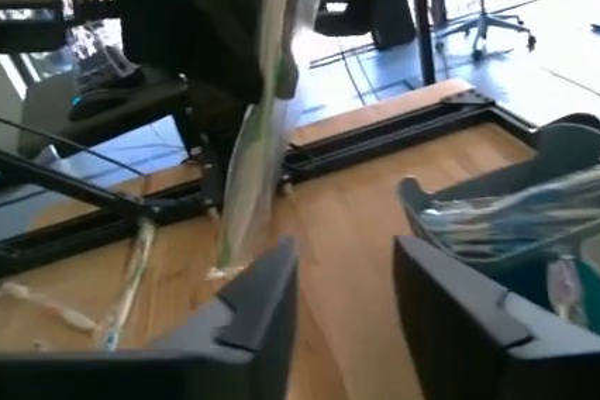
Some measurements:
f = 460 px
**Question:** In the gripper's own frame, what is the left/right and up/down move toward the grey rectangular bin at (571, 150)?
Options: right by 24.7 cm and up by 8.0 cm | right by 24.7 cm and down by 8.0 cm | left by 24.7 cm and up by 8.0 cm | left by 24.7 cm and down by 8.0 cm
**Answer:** right by 24.7 cm and down by 8.0 cm

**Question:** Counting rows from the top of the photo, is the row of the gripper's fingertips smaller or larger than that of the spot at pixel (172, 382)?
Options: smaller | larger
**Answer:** smaller

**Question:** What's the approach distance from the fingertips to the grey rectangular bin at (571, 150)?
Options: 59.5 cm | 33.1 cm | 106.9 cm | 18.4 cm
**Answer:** 33.1 cm

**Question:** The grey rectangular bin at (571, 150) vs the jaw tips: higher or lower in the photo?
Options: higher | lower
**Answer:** higher

